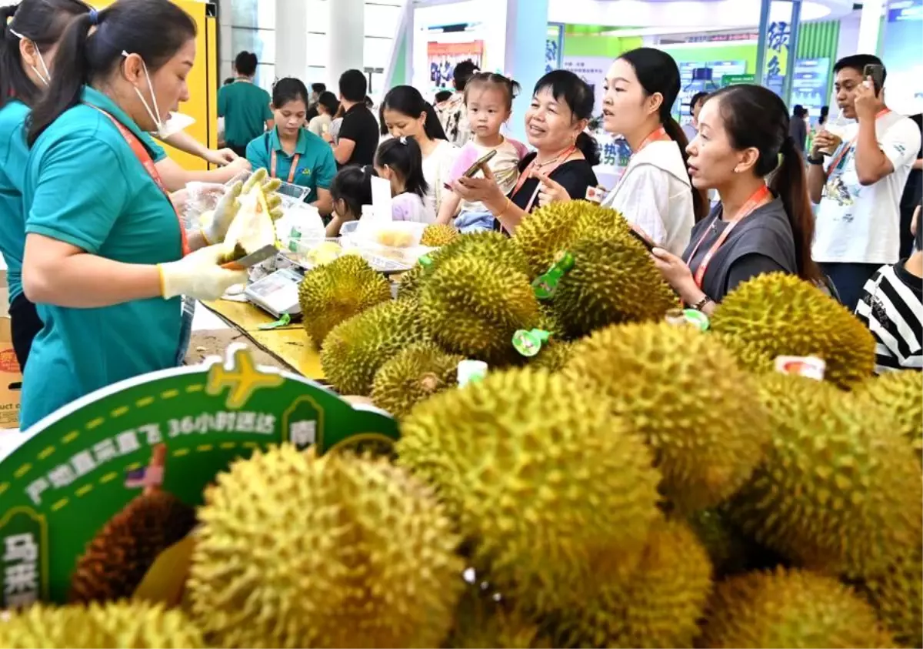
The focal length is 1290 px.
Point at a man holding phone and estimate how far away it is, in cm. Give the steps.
Location: (859, 178)
Edge pixels: (850, 308), (871, 55)
Size in the image = √((871 - 850)² + (308 - 55)²) = 254 px
Real size ≈ 90.6 cm
Distance from the camera = focal length · real size / size in the image = 1290 · 90.6 / 254 = 460.1 cm
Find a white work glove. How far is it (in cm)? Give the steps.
Location: (198, 275)
Edge pixels: (161, 279), (245, 271)
Size in the image = √((245 - 161)² + (279 - 271)²) = 84 px
Real size ≈ 16.2 cm
Distance from the camera = focal length · real size / size in the image = 1290 · 16.2 / 84 = 248.8 cm
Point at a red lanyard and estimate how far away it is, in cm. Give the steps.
Location: (149, 170)
Edge pixels: (91, 104), (188, 253)
Size in the image = √((188 - 91)² + (253 - 104)²) = 178 px
Real size ≈ 35.3 cm
Distance from the camera = focal length · real size / size in the image = 1290 · 35.3 / 178 = 255.8 cm
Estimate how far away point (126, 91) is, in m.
2.560
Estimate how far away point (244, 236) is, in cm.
257.1
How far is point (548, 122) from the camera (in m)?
3.965
